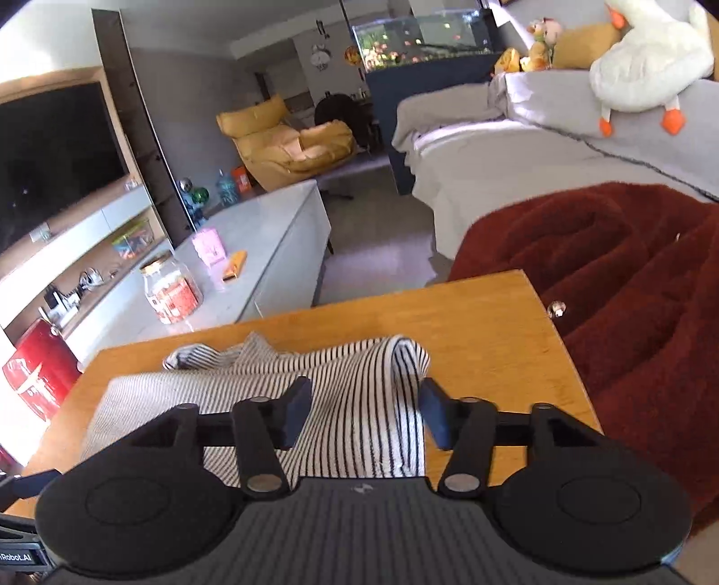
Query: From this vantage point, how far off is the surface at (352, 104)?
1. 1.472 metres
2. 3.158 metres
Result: 2
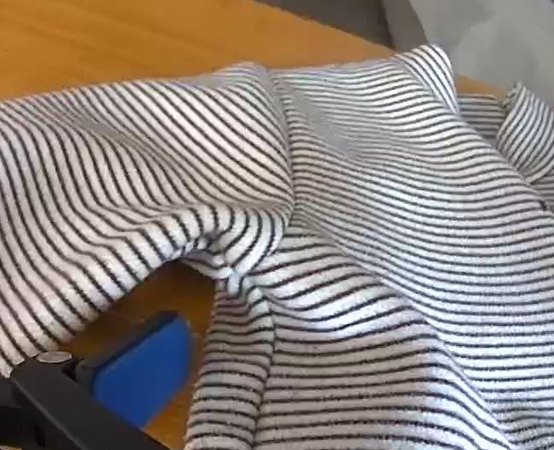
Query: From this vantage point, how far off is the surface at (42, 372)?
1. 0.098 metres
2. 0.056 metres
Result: 1
